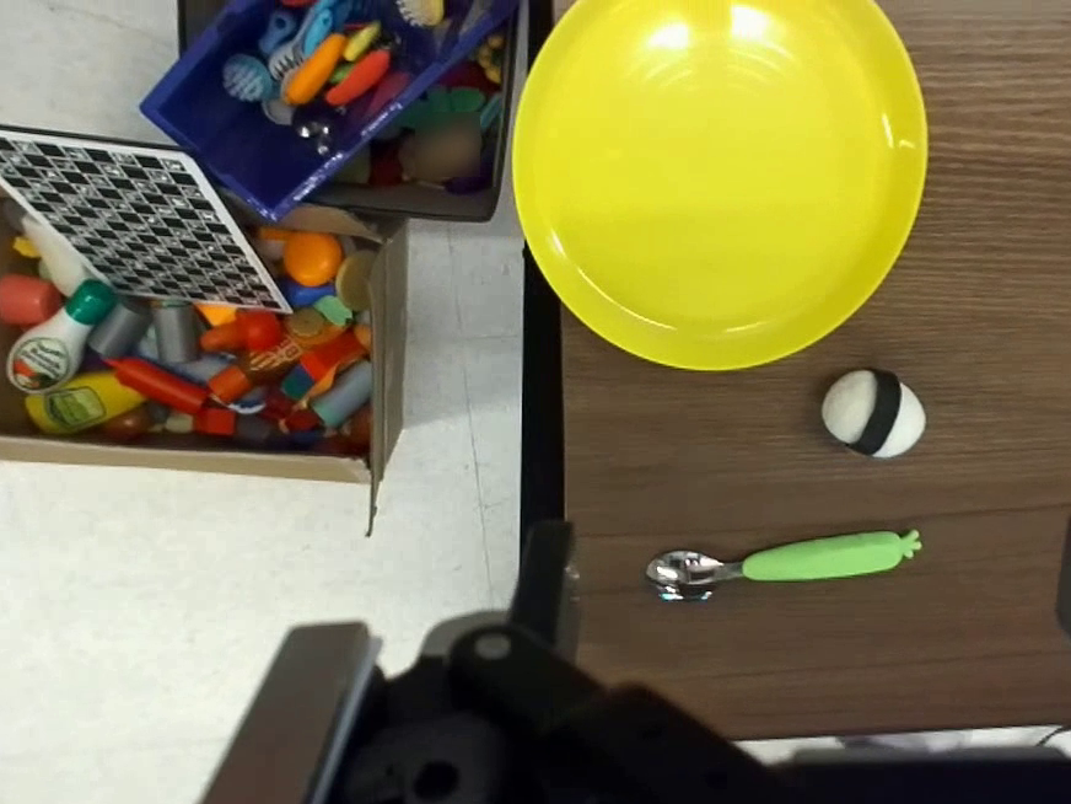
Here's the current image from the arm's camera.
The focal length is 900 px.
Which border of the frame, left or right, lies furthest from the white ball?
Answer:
left
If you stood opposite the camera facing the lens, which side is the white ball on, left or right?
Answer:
left
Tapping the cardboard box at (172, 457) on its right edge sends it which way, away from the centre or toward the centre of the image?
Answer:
away from the centre
